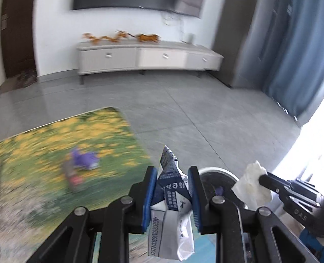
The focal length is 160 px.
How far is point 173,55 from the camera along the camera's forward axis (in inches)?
64.83

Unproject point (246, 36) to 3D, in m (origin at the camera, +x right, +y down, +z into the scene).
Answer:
(1.015, -1.178, 1.449)

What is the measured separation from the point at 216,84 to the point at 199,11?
1.05m

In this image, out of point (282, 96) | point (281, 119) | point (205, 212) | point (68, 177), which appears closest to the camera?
point (205, 212)

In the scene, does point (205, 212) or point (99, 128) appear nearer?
point (205, 212)

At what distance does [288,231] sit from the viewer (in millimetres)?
42

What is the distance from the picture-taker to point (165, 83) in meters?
1.70

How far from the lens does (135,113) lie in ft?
3.96

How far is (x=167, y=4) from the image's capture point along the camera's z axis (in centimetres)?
138.2

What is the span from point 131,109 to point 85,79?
2.656 ft

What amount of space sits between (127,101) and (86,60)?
2.099 feet

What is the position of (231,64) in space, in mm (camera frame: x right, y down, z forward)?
(918, -900, 1809)

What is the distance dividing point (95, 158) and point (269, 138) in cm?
150.8

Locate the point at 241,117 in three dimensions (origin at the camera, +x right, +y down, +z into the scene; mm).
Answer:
(803, -140, 1418)

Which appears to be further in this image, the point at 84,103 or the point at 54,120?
the point at 84,103

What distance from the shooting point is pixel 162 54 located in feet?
5.22

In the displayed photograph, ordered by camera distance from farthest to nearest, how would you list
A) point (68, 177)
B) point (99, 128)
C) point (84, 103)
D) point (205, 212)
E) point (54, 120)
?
point (84, 103) > point (54, 120) > point (99, 128) > point (68, 177) > point (205, 212)

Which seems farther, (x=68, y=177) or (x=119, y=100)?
(x=119, y=100)

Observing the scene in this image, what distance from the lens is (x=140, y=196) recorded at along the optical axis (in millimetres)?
86

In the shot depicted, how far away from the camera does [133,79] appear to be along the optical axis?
5.446 feet

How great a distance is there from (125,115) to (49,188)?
0.97 metres

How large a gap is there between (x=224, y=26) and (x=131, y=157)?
2.26 m

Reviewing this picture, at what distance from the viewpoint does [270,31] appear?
1407mm
